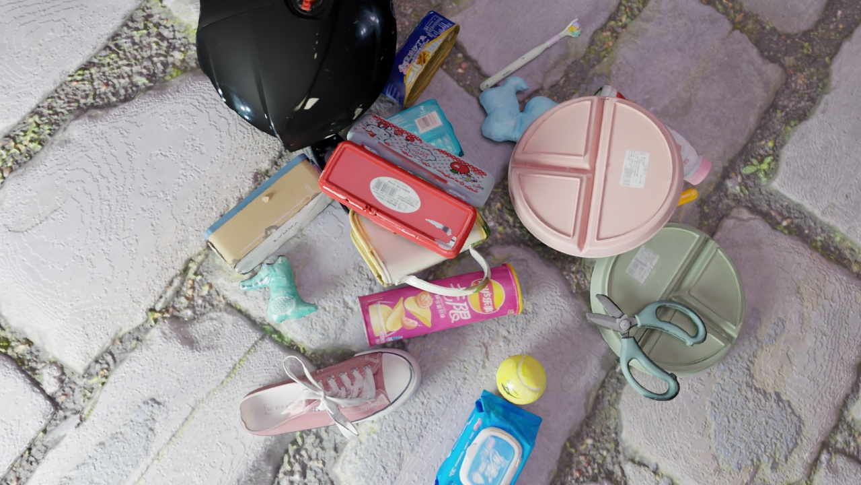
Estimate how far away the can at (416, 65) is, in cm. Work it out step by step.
Opposite edges: (447, 18), (391, 98)
True size across the view ≈ 14.0 cm
Apparent size = √((447 - 391)² + (98 - 18)²) = 98 px
Focal length ≈ 620 px
Distance = focal length · true size / apparent size = 620 · 14.0 / 98 = 88.6 cm
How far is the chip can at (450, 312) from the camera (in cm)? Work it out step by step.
Opposite edges: (363, 321), (520, 287)
True size across the view ≈ 21.4 cm
Apparent size = √((520 - 363)² + (321 - 287)²) = 161 px
Distance = focal length · true size / apparent size = 620 · 21.4 / 161 = 82.4 cm
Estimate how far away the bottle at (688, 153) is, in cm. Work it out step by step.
Opposite edges: (604, 85), (704, 180)
True size across the view ≈ 20.2 cm
Apparent size = √((704 - 604)² + (180 - 85)²) = 138 px
Distance = focal length · true size / apparent size = 620 · 20.2 / 138 = 90.8 cm
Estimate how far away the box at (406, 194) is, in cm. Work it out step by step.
Opposite edges: (334, 150), (475, 223)
True size across the view ≈ 20.5 cm
Apparent size = √((475 - 334)² + (223 - 150)²) = 159 px
Distance = focal length · true size / apparent size = 620 · 20.5 / 159 = 79.9 cm
